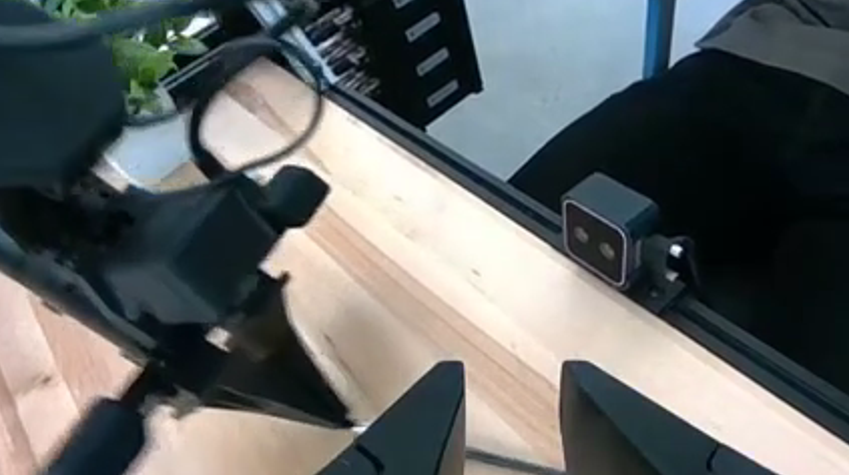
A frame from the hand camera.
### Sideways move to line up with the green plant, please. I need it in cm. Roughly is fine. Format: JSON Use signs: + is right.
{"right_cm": -22}

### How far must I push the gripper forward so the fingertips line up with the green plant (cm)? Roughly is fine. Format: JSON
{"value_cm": 36}

